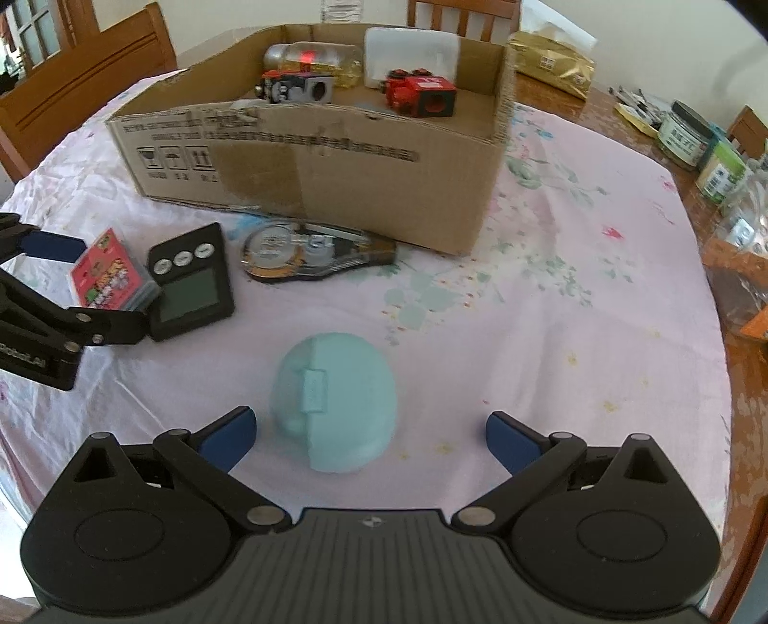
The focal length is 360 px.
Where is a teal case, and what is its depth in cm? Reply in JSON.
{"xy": [334, 401], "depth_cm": 13.3}
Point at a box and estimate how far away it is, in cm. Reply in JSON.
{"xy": [360, 183], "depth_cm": 16.4}
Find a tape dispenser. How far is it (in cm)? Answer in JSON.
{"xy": [312, 252], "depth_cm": 18.3}
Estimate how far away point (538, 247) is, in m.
0.203
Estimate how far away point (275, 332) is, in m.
0.172
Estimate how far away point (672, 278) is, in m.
0.198
